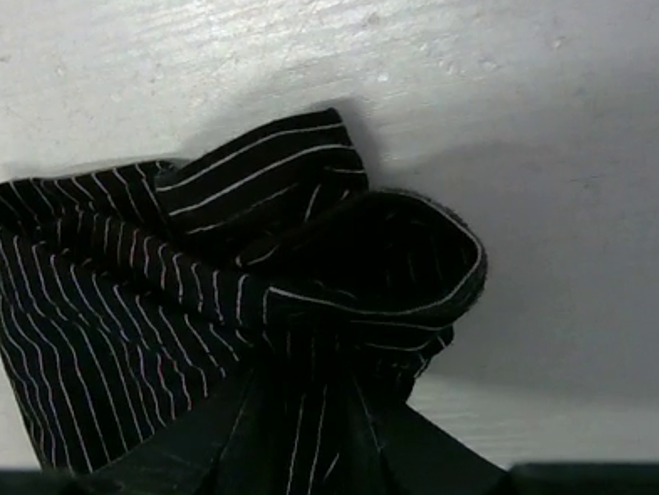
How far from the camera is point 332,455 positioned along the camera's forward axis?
0.508 feet

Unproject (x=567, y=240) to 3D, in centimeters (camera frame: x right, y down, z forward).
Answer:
(4.7, -0.1, 13.1)

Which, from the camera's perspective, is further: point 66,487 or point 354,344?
point 354,344

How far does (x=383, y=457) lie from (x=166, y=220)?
86 mm

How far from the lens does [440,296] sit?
136 mm

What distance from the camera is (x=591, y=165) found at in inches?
4.90

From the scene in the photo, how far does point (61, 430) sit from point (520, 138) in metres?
0.142

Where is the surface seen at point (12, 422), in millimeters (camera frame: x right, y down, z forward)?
(-97, 54, 196)

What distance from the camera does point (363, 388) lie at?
11.1 cm

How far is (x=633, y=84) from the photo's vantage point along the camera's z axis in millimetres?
117

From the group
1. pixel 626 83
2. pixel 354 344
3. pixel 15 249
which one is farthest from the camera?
pixel 15 249

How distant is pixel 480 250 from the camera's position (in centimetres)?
13.3

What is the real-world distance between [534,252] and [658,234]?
2.3 centimetres

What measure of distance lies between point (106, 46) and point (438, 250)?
0.083 metres

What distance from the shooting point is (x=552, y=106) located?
0.401 feet

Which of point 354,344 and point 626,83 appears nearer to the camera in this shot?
point 626,83

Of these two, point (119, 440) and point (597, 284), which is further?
point (119, 440)

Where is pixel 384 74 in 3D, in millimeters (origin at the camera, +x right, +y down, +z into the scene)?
(10, -33, 128)

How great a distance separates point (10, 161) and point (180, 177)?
0.049 metres

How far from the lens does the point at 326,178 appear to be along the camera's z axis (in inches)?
5.36

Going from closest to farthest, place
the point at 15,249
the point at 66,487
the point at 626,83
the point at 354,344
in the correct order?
the point at 66,487 < the point at 626,83 < the point at 354,344 < the point at 15,249

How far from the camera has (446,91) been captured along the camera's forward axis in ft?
0.413

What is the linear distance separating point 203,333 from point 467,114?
7.5 cm
